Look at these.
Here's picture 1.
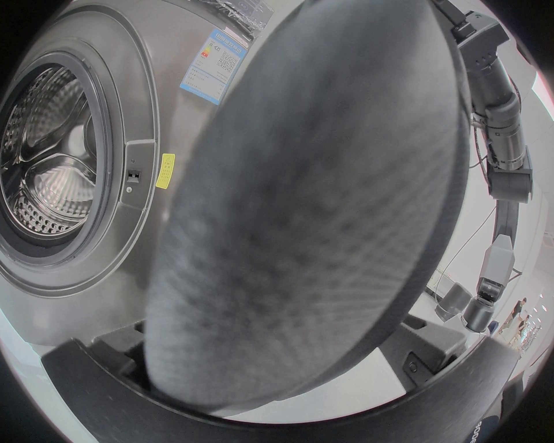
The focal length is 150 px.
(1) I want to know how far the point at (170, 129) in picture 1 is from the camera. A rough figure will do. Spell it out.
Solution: sixteen centimetres
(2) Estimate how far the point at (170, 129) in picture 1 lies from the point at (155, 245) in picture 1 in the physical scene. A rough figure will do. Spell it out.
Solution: twenty centimetres
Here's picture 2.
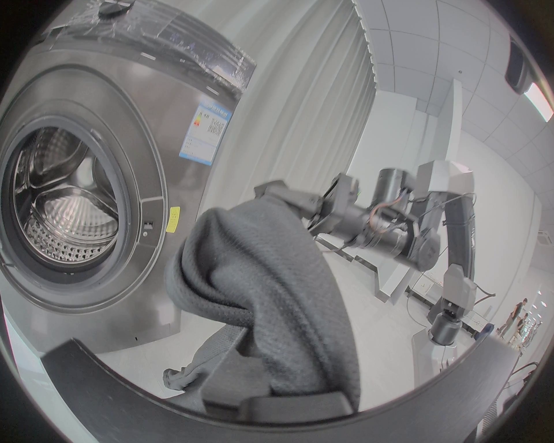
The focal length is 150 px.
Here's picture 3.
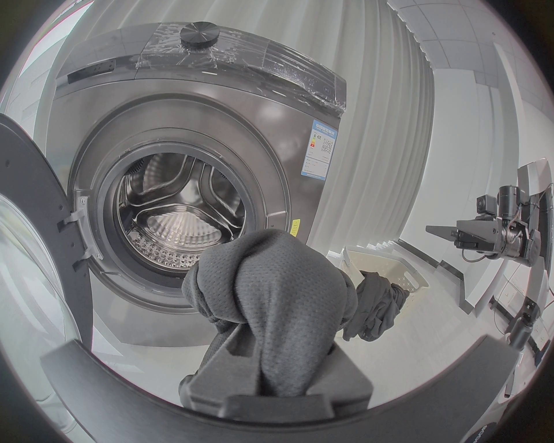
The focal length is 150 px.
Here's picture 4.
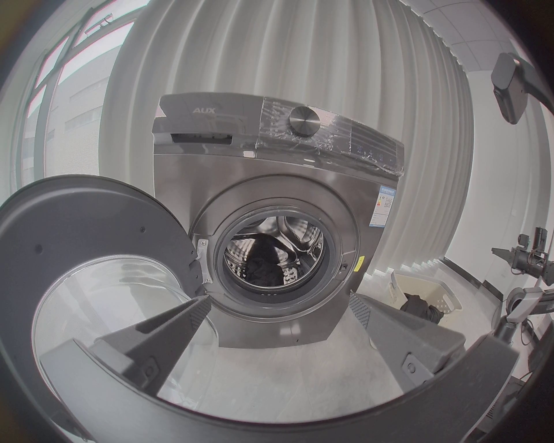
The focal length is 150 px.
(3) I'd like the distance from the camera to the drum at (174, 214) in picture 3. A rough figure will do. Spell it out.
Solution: forty-nine centimetres
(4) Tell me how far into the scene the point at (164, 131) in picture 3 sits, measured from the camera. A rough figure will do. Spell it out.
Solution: seventeen centimetres
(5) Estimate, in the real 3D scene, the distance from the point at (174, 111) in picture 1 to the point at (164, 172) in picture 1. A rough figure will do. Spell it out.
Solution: nine centimetres
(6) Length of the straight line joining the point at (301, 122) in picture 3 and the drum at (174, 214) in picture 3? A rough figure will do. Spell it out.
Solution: fifty-one centimetres
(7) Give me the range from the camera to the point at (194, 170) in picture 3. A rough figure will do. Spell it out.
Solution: forty-four centimetres
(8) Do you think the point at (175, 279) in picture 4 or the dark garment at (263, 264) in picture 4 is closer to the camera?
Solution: the point at (175, 279) in picture 4
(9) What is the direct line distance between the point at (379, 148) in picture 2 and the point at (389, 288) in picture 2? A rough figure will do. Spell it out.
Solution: one hundred ninety-seven centimetres
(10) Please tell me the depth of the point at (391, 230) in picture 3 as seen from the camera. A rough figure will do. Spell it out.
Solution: one hundred sixty-one centimetres
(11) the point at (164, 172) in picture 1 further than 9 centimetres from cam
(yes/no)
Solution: yes
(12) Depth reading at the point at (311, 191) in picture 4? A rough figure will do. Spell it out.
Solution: thirty-one centimetres
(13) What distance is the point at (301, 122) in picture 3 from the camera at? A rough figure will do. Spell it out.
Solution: twenty-three centimetres
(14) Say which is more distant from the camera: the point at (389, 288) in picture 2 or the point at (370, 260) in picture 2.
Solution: the point at (370, 260) in picture 2
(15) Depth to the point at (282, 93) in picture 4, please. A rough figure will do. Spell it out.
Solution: sixty-one centimetres
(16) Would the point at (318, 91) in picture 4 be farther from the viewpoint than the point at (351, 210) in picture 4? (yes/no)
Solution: yes
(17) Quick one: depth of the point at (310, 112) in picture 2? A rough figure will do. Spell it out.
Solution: ninety-six centimetres
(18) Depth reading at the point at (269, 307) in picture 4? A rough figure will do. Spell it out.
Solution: forty-two centimetres
